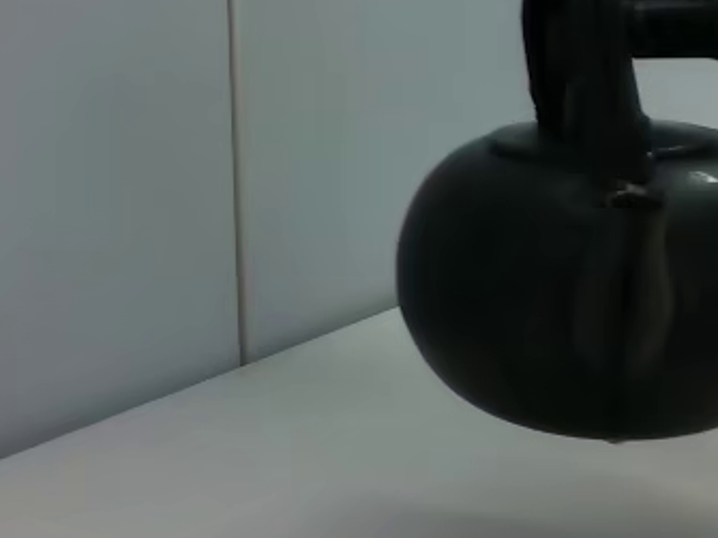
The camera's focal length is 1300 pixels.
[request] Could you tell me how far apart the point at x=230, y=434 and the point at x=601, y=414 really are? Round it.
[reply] 25 centimeters
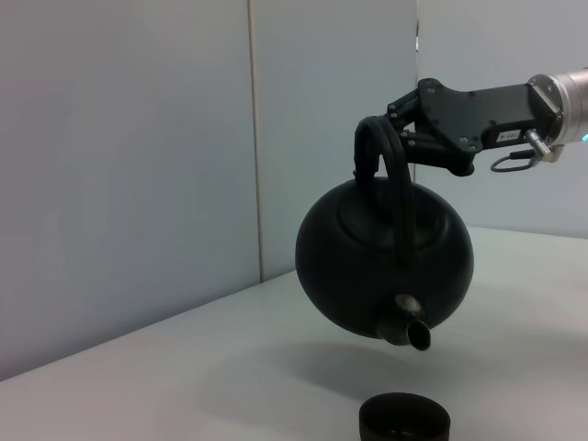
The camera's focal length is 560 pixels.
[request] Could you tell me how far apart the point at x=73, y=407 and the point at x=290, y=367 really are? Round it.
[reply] 16 centimeters
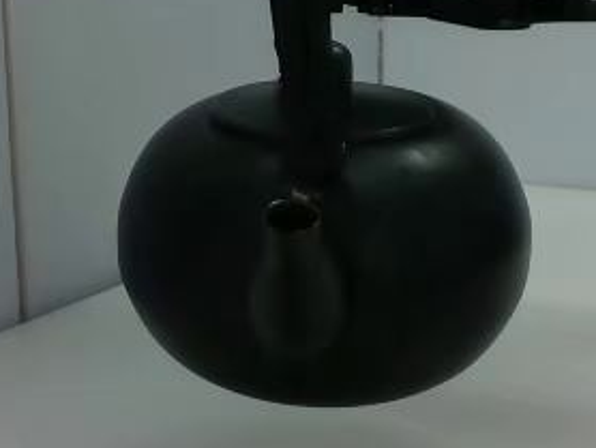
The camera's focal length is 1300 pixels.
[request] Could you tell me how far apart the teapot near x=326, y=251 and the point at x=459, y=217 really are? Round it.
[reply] 4 centimeters
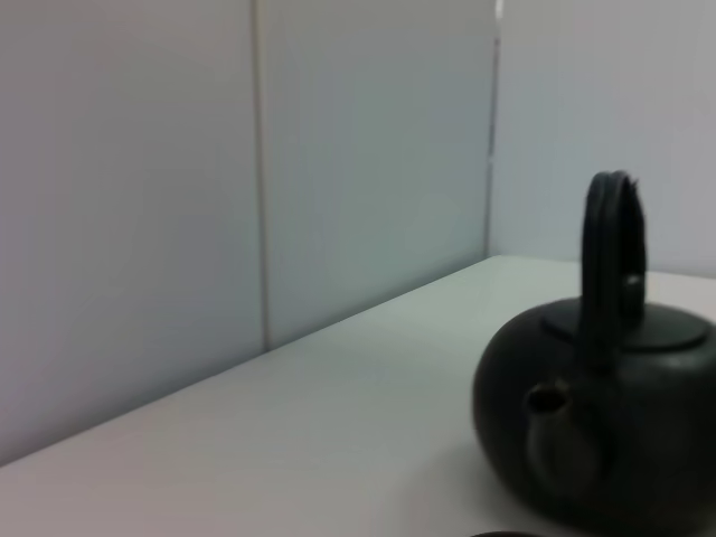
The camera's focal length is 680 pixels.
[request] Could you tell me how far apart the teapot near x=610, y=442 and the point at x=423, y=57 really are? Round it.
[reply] 46 centimeters
